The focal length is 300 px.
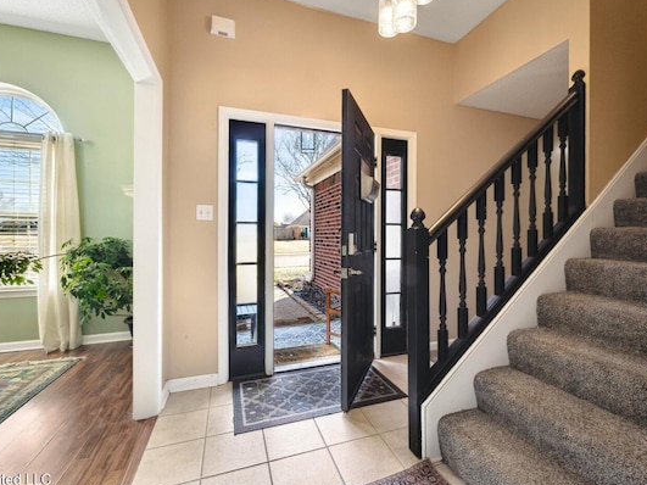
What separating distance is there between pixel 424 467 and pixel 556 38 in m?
2.97

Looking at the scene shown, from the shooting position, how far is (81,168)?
129 inches

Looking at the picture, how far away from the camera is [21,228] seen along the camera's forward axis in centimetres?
318

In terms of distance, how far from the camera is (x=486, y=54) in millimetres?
2707

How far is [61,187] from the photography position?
3135mm

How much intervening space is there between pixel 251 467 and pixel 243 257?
1434mm

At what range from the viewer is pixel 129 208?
11.2 feet

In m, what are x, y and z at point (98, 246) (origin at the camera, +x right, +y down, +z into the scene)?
(-2.19, 0.04, 2.98)

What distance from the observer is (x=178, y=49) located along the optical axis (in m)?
2.30

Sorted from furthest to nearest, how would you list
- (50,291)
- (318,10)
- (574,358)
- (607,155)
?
(50,291) → (318,10) → (607,155) → (574,358)

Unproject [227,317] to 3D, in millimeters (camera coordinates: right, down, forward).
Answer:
(-764, 598, 2405)

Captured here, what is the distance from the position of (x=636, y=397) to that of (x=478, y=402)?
66cm

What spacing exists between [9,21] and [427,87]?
415 cm

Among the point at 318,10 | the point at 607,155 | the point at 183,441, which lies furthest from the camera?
the point at 318,10

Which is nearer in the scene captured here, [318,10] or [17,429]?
[17,429]

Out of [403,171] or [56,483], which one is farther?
[403,171]

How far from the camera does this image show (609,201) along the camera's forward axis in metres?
1.96

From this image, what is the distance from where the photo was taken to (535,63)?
2364 mm

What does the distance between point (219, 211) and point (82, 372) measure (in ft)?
6.16

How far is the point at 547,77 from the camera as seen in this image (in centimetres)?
254

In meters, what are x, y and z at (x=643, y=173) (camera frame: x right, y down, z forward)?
(2.21, -0.47, 1.99)

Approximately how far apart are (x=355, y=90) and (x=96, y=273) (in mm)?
2869

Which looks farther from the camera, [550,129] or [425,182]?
[425,182]
